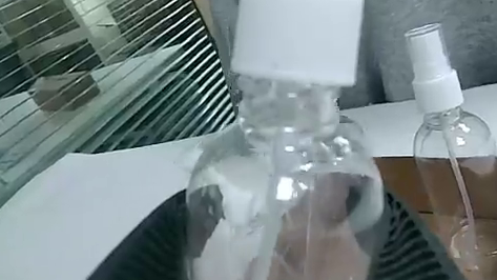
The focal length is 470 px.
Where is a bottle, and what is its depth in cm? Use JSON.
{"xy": [454, 144], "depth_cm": 24.2}
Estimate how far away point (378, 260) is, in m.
0.099
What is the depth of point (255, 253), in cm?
9.7
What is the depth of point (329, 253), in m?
0.100
